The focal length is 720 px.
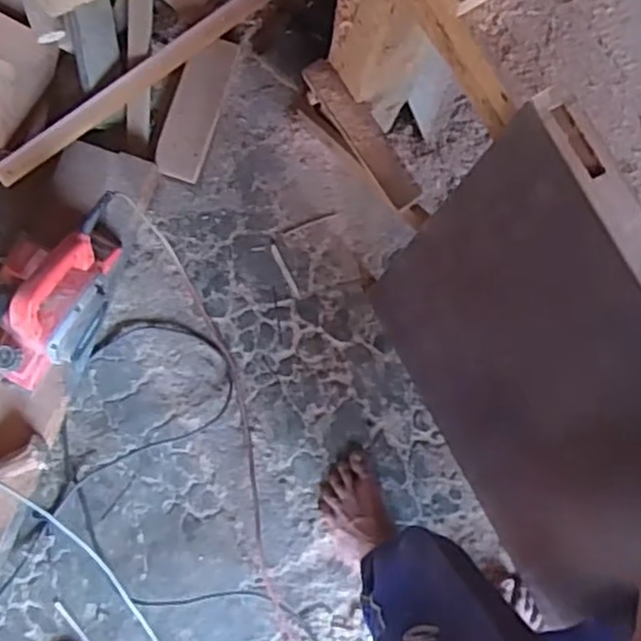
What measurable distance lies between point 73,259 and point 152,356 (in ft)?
0.767

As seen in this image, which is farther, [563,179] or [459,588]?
[459,588]

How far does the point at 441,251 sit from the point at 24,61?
0.802 m

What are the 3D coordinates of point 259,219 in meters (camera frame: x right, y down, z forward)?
(-0.106, -0.174, 1.238)

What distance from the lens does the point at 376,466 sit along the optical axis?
1207 mm

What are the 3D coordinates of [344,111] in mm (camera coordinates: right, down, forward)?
(33, -287, 978)

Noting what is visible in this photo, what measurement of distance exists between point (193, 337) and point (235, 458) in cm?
21.3

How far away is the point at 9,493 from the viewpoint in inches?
43.66

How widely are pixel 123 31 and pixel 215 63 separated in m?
0.162

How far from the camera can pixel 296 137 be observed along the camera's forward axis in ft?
4.055

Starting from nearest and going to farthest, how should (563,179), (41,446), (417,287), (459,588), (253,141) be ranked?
1. (563,179)
2. (459,588)
3. (417,287)
4. (41,446)
5. (253,141)

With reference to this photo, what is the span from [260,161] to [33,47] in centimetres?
42.1

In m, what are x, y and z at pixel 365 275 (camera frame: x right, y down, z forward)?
(0.076, -0.077, 1.232)

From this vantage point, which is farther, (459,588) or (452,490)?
(452,490)

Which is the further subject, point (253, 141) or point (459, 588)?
point (253, 141)

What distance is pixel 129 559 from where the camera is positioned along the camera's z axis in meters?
1.174

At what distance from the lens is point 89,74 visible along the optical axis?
1174 millimetres

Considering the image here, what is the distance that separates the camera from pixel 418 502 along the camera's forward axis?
1.206 metres

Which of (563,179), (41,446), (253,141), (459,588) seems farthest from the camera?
(253,141)

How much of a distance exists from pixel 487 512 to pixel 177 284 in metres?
0.626

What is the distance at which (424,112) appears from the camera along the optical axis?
3.905 feet

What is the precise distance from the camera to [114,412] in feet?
3.943

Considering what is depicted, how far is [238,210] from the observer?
1238 millimetres
